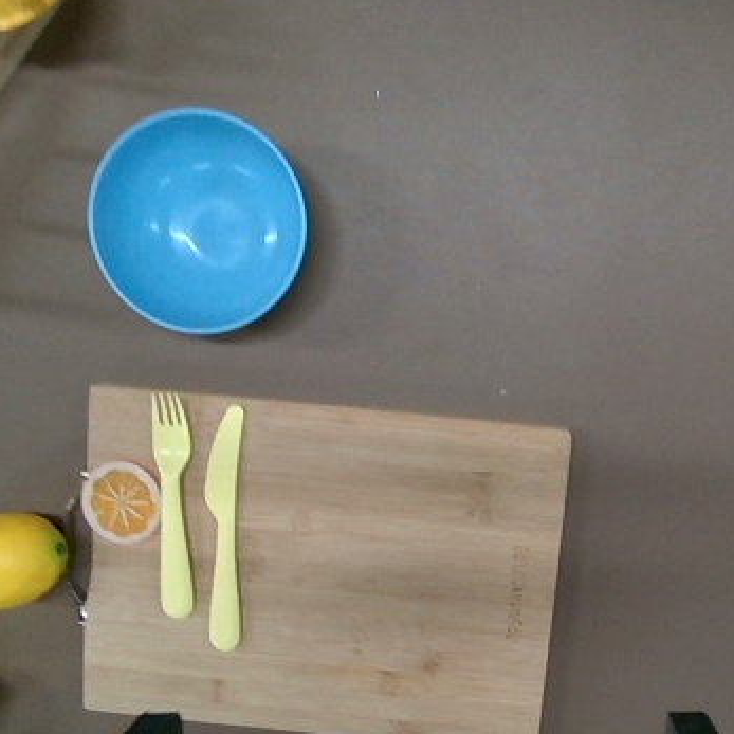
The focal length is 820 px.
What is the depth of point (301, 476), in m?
0.560
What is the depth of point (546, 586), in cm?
56.9
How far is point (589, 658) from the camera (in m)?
0.586
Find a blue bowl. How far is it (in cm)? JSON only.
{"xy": [197, 212], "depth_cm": 53.7}
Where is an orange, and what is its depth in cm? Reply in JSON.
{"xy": [121, 496], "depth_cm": 56.1}
